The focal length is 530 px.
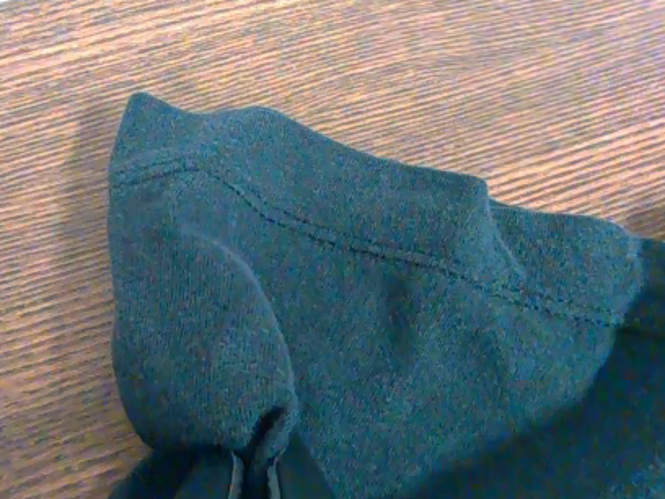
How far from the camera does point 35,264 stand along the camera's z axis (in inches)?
4.27

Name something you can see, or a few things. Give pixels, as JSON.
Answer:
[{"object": "sleeve fabric", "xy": [258, 450]}]

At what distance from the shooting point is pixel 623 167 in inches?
5.64

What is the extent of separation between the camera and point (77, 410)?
0.326 ft

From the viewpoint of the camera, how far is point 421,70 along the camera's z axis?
5.72 inches

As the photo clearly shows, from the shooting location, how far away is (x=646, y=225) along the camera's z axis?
13.7cm

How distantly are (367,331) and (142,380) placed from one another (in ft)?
0.152

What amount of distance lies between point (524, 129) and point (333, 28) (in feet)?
0.187

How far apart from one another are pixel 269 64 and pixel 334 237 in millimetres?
53

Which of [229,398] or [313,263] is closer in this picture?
[229,398]

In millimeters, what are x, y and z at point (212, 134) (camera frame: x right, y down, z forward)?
(-28, -27, 120)

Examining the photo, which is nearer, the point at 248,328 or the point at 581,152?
the point at 248,328

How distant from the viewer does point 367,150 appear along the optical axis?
13.3cm

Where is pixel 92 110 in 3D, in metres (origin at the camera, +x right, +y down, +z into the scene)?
(-0.060, -0.035, 0.125)

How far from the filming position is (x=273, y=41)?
14.2 cm

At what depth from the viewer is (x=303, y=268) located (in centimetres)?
11.5

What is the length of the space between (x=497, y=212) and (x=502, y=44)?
0.055 metres

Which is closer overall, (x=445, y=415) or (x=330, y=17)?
(x=445, y=415)
